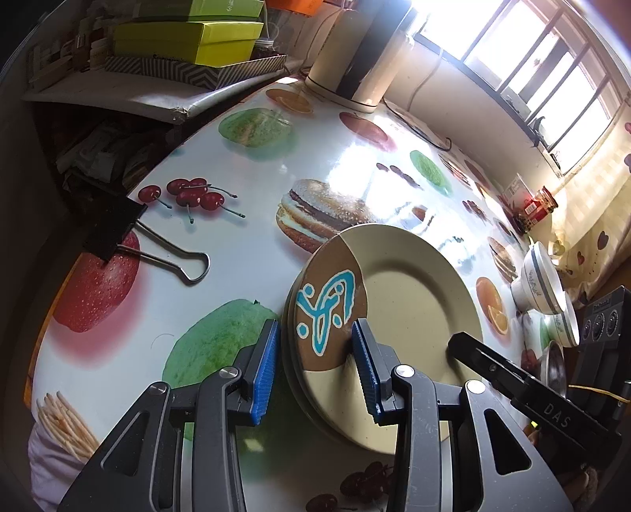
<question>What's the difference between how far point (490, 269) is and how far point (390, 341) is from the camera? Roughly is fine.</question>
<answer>0.13 m</answer>
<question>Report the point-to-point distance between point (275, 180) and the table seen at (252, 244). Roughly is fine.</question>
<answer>0.07 m</answer>
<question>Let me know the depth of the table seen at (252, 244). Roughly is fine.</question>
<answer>0.16 m</answer>
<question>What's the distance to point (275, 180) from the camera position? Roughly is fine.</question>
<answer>0.20 m</answer>
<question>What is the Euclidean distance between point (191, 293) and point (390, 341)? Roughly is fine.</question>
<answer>0.12 m</answer>
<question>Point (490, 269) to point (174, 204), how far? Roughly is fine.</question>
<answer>0.37 m</answer>
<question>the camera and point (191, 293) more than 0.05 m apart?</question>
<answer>yes</answer>
